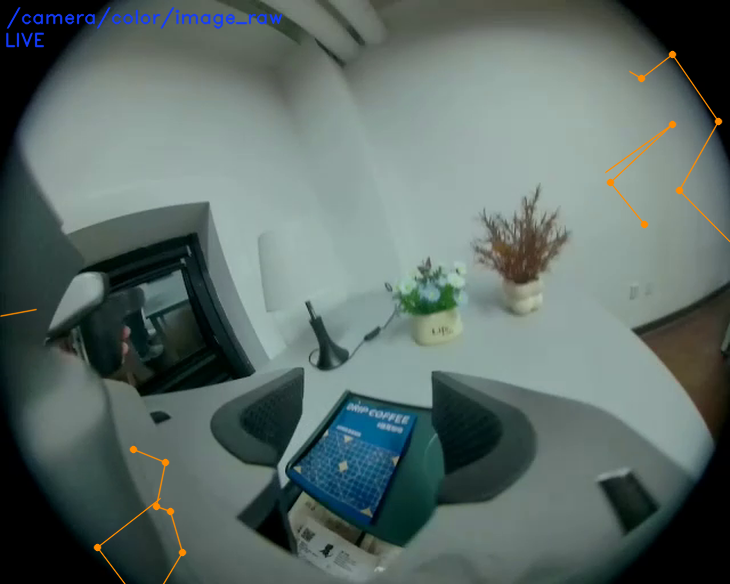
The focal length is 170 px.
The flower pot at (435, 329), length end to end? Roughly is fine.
113mm
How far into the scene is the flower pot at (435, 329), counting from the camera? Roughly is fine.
367mm
